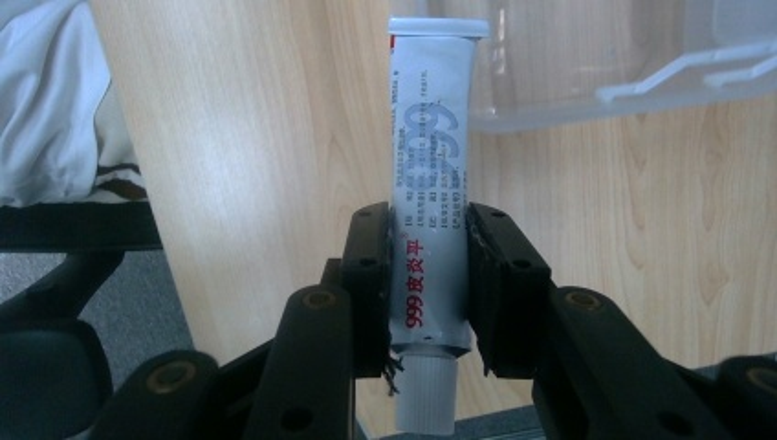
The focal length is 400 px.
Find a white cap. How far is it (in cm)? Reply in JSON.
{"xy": [427, 378], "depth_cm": 9.2}
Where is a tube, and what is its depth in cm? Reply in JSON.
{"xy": [433, 41], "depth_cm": 10.4}
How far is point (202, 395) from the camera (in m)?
0.054
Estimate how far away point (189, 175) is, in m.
0.262
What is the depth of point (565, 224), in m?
0.303
